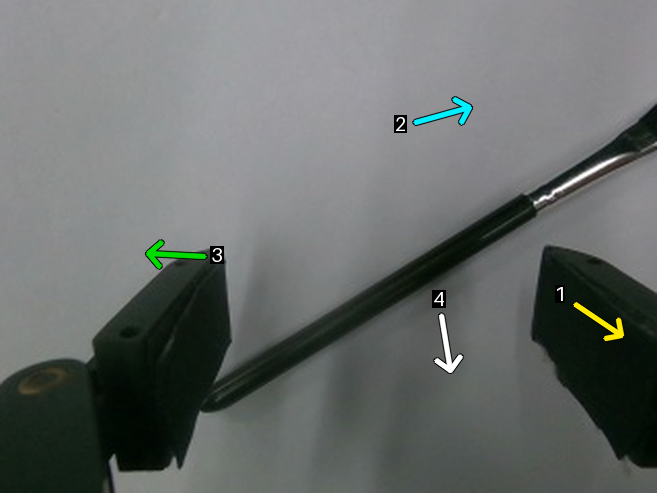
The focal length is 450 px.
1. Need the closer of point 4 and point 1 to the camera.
point 1
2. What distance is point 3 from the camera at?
125mm
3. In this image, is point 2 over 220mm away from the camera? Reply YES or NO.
NO
